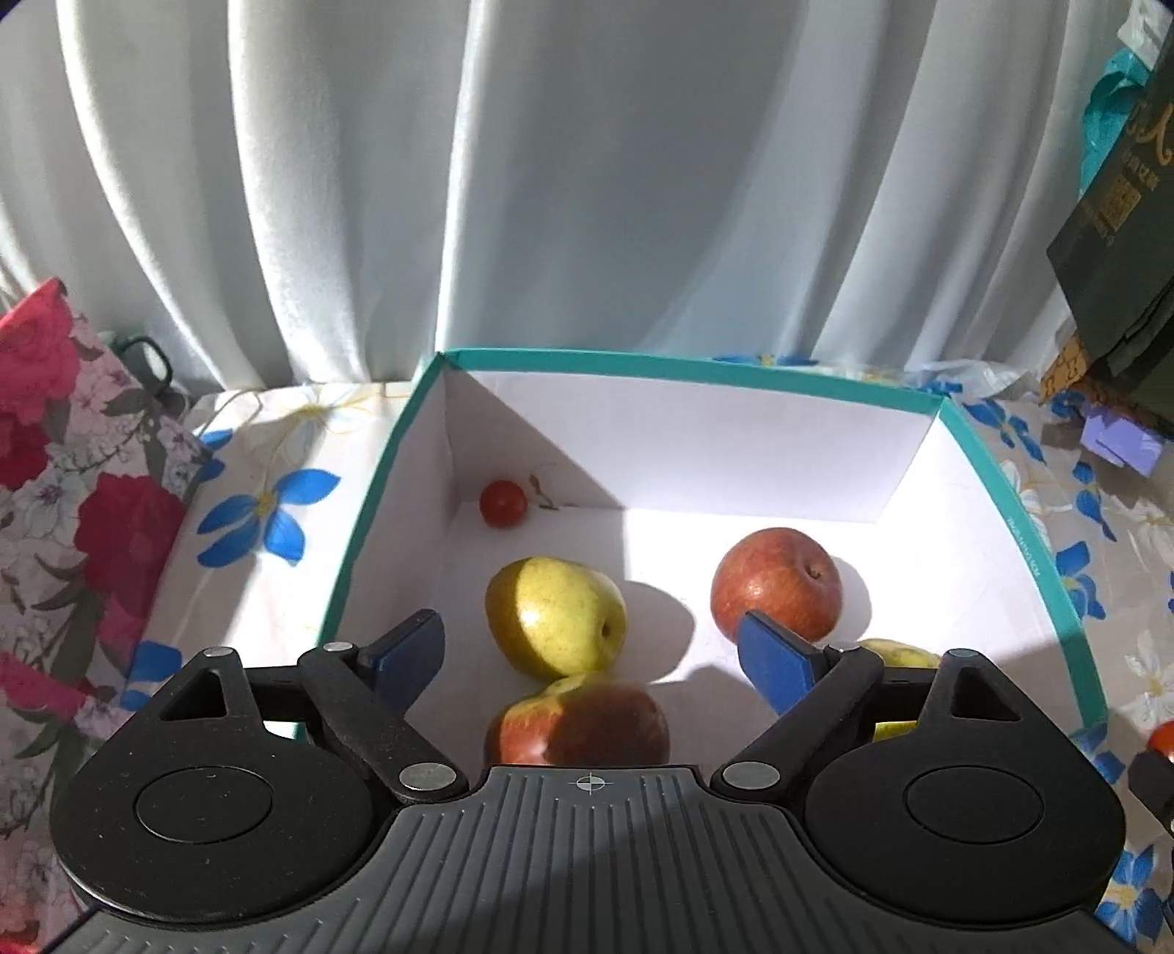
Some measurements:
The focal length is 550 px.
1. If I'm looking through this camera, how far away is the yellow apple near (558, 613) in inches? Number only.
9
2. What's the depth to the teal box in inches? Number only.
11
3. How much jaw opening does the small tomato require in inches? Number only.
1
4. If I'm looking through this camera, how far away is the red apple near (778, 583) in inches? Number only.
9
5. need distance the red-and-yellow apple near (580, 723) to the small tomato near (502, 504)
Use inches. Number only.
6
